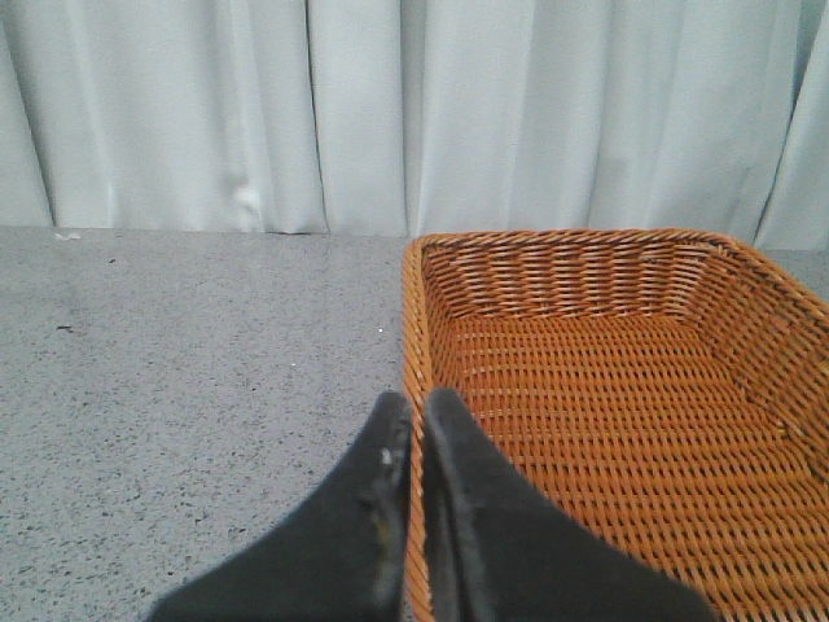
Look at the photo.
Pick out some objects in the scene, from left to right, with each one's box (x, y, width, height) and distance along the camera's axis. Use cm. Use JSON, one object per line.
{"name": "white curtain", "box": [0, 0, 829, 249], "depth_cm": 58.5}
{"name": "brown wicker basket", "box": [403, 229, 426, 393], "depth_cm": 38.4}

